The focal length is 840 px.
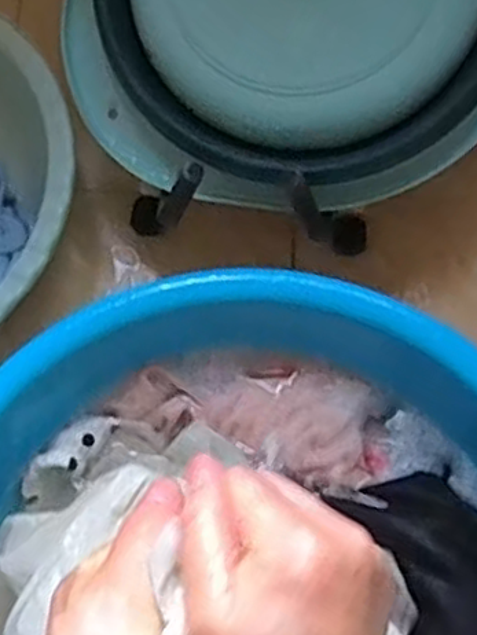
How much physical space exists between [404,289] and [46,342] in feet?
1.18

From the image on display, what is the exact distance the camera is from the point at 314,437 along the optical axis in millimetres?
675

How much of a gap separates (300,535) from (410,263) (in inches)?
21.30

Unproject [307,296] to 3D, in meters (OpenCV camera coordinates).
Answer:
(0.052, -0.016, 0.632)

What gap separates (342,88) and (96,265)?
12.30 inches

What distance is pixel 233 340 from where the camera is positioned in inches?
27.48

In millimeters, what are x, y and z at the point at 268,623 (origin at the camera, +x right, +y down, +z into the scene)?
(10, 104, 296)

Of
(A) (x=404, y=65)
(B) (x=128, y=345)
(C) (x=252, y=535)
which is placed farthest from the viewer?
(B) (x=128, y=345)

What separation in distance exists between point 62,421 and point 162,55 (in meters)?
0.30

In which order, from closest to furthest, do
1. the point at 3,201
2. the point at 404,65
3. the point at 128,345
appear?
the point at 404,65, the point at 128,345, the point at 3,201

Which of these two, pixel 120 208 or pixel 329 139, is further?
pixel 120 208

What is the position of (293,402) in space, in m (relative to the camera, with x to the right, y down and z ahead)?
(0.044, 0.067, 0.681)

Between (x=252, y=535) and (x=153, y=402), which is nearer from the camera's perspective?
(x=252, y=535)

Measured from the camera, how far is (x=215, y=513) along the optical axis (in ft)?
1.04

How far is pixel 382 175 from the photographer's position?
0.65m

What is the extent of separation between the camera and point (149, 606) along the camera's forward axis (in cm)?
31.7

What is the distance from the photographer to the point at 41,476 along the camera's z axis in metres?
0.66

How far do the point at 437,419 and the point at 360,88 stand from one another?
0.877 ft

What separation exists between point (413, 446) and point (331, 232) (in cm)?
21.8

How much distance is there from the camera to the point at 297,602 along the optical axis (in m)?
0.30

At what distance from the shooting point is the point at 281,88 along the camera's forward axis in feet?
2.08

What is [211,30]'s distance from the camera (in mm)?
635

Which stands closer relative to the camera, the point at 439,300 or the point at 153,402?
the point at 153,402
